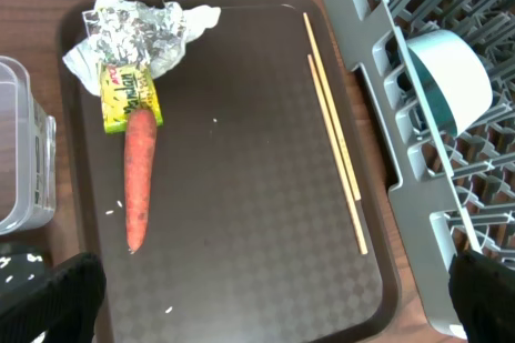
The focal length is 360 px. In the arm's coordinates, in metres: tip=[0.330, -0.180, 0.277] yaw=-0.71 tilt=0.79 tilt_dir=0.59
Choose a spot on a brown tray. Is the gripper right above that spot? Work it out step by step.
Brown tray: at (246, 271)
Going straight down, the gripper lands at: (200, 257)
Offset right in the picture ~ 0.047 m
Offset up in the picture ~ -0.013 m
Picture right, in the arm's axes = (cos(yaw), sin(yaw)) = (cos(-0.71), sin(-0.71)) = (0.758, -0.652)
Picture up, in the arm's axes = (-sin(yaw), cos(yaw)) = (0.652, 0.758)
Move = offset right * picture right + offset up * picture up = 0.047 * (0.758, -0.652) + (-0.013) * (0.652, 0.758) = (0.027, -0.040) m
New position = tip + move = (0.330, -0.180) + (0.027, -0.040) = (0.357, -0.220) m
Length of the move = sqrt(0.027**2 + (-0.040)**2) = 0.048 m
Lined up (within 0.02 m)? 0.048 >= 0.02, so no
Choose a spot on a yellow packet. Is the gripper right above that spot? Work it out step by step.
Yellow packet: at (128, 93)
Going straight down, the gripper lands at: (200, 257)
Offset right in the picture ~ -0.085 m
Offset up in the picture ~ 0.159 m
Picture right, in the arm's axes = (cos(yaw), sin(yaw)) = (cos(-0.71), sin(-0.71)) = (0.758, -0.652)
Picture up, in the arm's axes = (-sin(yaw), cos(yaw)) = (0.652, 0.758)
Move = offset right * picture right + offset up * picture up = -0.085 * (0.758, -0.652) + 0.159 * (0.652, 0.758) = (0.039, 0.176) m
New position = tip + move = (0.330, -0.180) + (0.039, 0.176) = (0.369, -0.004) m
Length of the move = sqrt(0.039**2 + 0.176**2) = 0.180 m
Lined up (within 0.02 m)? 0.180 >= 0.02, so no
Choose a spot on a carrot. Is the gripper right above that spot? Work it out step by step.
Carrot: at (140, 139)
Going straight down, the gripper lands at: (200, 257)
Offset right in the picture ~ -0.066 m
Offset up in the picture ~ 0.107 m
Picture right, in the arm's axes = (cos(yaw), sin(yaw)) = (cos(-0.71), sin(-0.71)) = (0.758, -0.652)
Picture up, in the arm's axes = (-sin(yaw), cos(yaw)) = (0.652, 0.758)
Move = offset right * picture right + offset up * picture up = -0.066 * (0.758, -0.652) + 0.107 * (0.652, 0.758) = (0.020, 0.124) m
New position = tip + move = (0.330, -0.180) + (0.020, 0.124) = (0.350, -0.056) m
Length of the move = sqrt(0.020**2 + 0.124**2) = 0.126 m
Lined up (within 0.02 m)? 0.126 >= 0.02, so no
